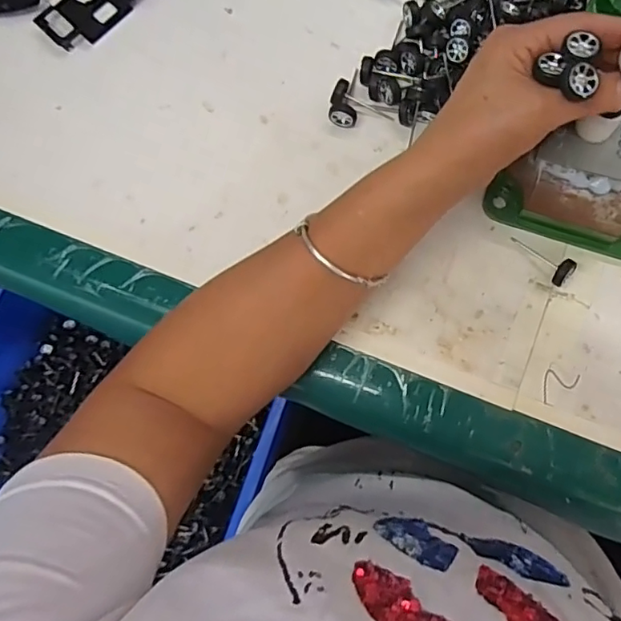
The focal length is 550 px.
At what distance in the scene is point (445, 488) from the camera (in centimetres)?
38.3

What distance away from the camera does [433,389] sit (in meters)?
0.364

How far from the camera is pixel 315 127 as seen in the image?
0.397 meters

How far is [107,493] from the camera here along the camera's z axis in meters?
0.273

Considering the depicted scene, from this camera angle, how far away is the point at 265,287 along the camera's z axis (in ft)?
1.031

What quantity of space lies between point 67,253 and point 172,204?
0.079m

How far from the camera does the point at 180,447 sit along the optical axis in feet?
1.035

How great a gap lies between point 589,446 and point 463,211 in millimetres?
177

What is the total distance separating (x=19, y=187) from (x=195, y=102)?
5.31 inches

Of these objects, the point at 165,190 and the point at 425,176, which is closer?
the point at 425,176

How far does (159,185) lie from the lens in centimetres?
41.5

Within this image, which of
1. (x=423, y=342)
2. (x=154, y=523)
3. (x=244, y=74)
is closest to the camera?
(x=154, y=523)

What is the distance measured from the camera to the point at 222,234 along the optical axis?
1.325 feet

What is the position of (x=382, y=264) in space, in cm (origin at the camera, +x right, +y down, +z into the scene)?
(4.4, -2.9, 32.2)

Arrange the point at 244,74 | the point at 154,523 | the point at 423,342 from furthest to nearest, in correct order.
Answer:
the point at 244,74 → the point at 423,342 → the point at 154,523

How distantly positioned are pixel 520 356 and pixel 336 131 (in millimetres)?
209

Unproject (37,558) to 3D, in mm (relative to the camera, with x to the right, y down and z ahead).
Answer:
(-98, 90, 244)

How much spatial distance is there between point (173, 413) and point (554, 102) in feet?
0.849

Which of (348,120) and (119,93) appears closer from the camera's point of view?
(348,120)

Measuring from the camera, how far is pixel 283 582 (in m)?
0.249

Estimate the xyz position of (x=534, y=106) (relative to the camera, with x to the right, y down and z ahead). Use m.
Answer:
(0.113, -0.104, 0.251)

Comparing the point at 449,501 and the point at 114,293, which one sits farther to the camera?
the point at 114,293

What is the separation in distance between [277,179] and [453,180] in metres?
0.150
